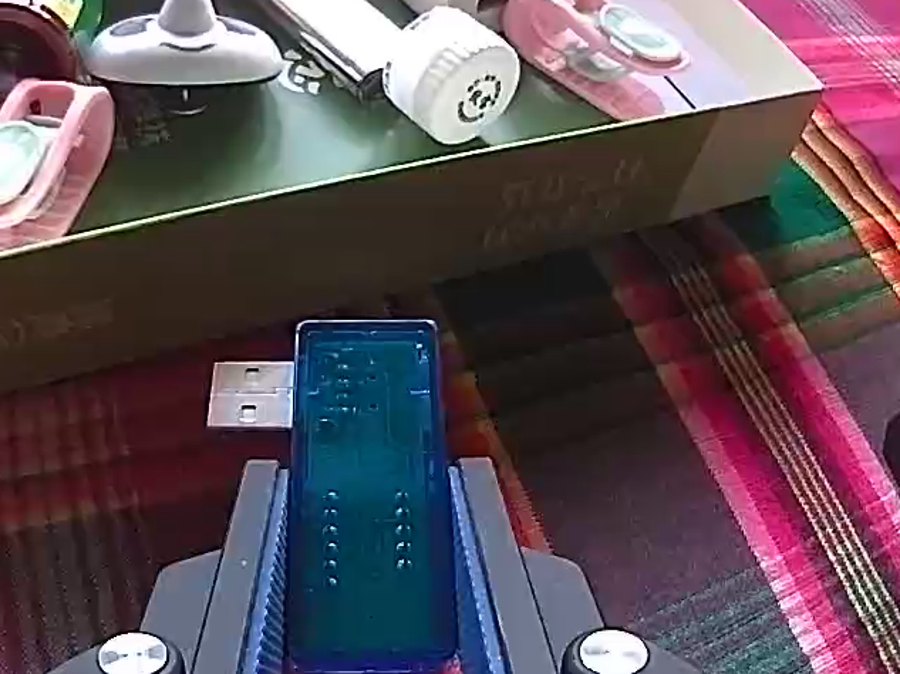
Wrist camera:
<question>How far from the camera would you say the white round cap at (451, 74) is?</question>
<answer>About 184 mm.</answer>
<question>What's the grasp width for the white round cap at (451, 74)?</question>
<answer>About 30 mm.</answer>
